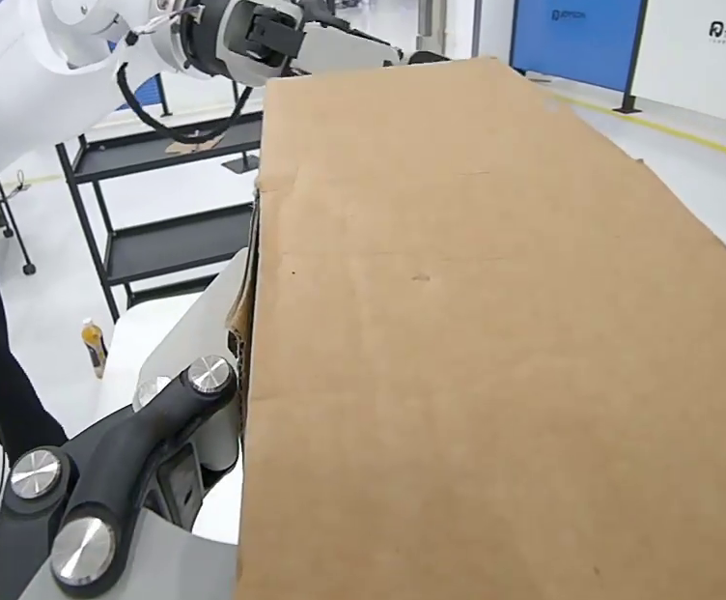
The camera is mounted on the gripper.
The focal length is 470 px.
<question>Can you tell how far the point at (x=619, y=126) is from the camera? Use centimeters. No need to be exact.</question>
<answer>319 centimeters.</answer>
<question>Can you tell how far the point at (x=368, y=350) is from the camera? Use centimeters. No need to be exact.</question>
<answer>7 centimeters.</answer>
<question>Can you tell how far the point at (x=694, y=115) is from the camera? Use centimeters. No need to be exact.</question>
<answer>323 centimeters.</answer>
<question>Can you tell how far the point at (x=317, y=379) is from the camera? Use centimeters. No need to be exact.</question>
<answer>6 centimeters.</answer>
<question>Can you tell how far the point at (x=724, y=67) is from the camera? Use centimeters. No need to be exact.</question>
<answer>282 centimeters.</answer>
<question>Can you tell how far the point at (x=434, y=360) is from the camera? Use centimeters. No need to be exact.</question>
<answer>7 centimeters.</answer>
